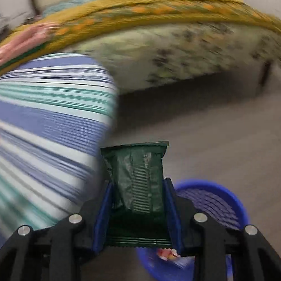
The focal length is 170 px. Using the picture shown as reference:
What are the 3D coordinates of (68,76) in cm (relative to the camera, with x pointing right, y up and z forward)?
(-15.8, 14.3, 34.2)

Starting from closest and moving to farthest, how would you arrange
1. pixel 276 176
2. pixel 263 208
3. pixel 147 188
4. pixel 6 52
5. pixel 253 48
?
pixel 147 188 → pixel 6 52 → pixel 263 208 → pixel 276 176 → pixel 253 48

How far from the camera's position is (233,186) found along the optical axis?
24.05 inches

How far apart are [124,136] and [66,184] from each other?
62.8 centimetres

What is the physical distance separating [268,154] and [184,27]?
67.9 cm

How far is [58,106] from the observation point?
0.918 feet

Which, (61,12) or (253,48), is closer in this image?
(253,48)

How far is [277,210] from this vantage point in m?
0.507

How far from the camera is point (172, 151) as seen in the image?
0.740 meters

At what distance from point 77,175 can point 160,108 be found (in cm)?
75.3

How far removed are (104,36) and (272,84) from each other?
1197mm

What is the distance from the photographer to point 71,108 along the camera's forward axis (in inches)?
10.67

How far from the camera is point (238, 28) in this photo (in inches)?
22.46

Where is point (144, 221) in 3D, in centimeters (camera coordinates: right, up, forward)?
(0.3, -5.3, 10.5)

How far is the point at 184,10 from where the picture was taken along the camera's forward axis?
1.697 ft

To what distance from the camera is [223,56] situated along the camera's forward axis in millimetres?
665
